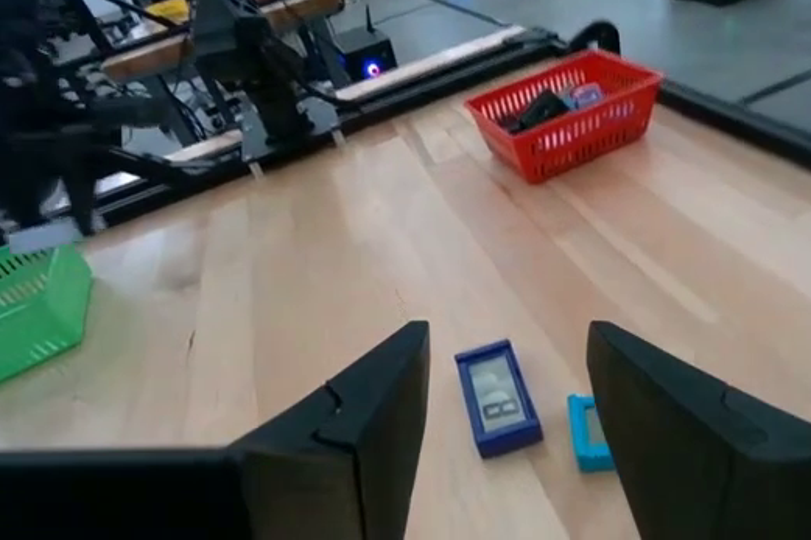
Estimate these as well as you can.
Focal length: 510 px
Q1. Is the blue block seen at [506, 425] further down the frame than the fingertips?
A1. Yes.

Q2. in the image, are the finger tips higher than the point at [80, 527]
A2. Yes.

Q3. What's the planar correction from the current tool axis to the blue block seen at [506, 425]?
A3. Right by 0.009 metres, down by 0.121 metres.

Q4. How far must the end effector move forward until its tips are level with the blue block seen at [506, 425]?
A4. ~0.120 metres.

